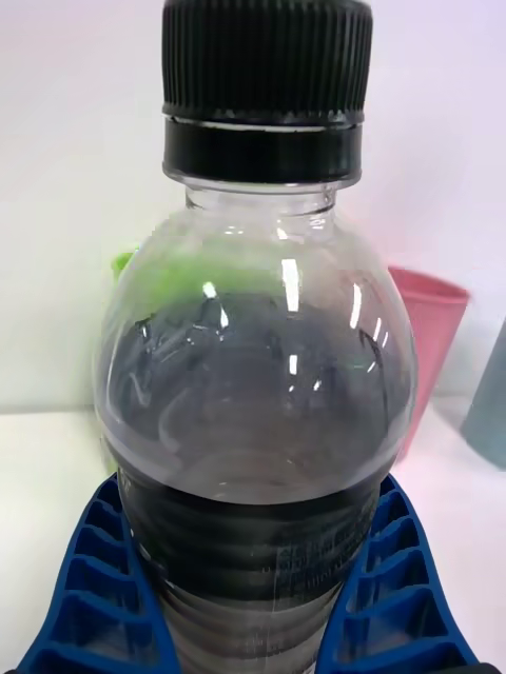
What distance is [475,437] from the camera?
1.896 feet

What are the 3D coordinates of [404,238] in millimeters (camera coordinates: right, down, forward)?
(212, -140, 574)

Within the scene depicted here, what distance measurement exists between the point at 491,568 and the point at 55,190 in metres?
0.570

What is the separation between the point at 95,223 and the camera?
443mm

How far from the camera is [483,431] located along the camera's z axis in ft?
1.859

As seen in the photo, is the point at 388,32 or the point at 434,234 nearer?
the point at 388,32

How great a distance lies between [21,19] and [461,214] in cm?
55.8

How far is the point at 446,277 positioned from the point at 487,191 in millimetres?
131

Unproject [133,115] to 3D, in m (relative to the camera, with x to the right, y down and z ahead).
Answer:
(-0.119, -0.225, 0.413)

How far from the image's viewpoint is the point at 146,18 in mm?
384

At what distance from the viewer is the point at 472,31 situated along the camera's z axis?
495mm

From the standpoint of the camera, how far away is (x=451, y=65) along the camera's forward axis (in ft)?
1.648

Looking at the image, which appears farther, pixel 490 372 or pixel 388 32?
pixel 490 372

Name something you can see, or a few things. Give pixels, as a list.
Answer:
- bottle (258, 421)

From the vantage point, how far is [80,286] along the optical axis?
18.30 inches

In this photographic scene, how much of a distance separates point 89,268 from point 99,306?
0.047 metres

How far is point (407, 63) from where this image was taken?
48.5 cm

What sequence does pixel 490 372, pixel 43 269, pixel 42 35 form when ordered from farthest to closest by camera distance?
pixel 490 372
pixel 43 269
pixel 42 35
